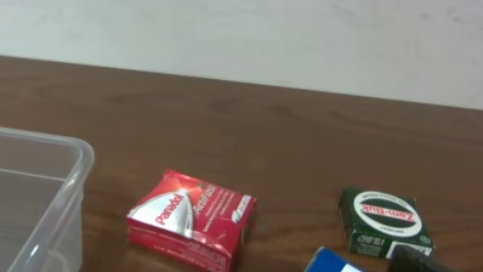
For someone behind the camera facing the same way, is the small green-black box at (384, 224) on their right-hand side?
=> Yes
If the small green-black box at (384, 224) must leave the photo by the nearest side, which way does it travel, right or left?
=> Right
